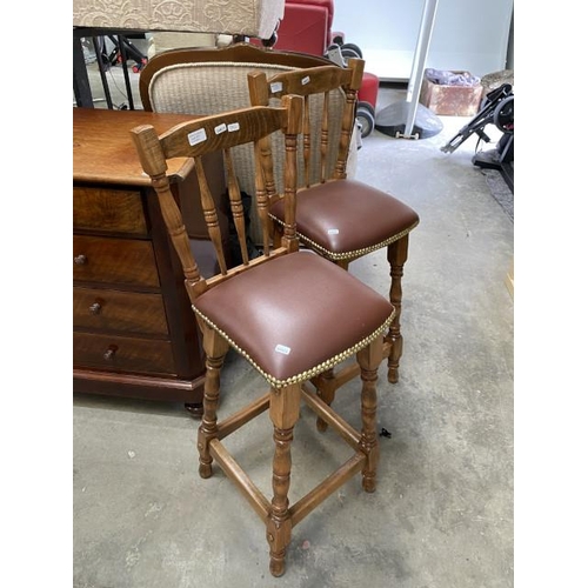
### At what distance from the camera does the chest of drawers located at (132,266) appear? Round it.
1.97 m

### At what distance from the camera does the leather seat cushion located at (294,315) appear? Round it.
1.62 m

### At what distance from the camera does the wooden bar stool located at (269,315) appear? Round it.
1.62 m

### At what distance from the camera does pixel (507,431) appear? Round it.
2.26 m

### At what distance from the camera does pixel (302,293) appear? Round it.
1.69 m

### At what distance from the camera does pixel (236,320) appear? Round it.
1.64 m

